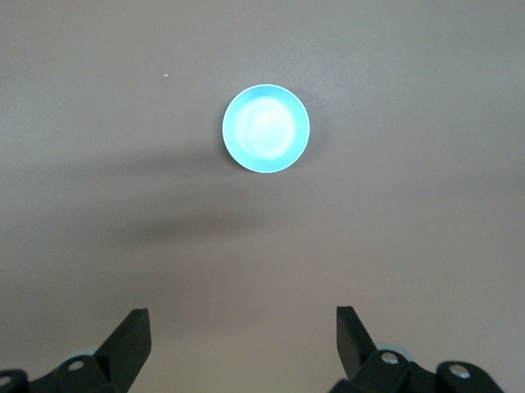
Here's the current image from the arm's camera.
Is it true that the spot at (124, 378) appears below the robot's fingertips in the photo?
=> Yes.
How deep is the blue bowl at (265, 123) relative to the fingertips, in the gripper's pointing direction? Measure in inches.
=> Roughly 12.8 inches.
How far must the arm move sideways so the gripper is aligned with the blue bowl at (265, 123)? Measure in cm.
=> 1.5 centimeters to the right.
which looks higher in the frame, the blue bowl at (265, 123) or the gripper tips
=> The blue bowl at (265, 123).
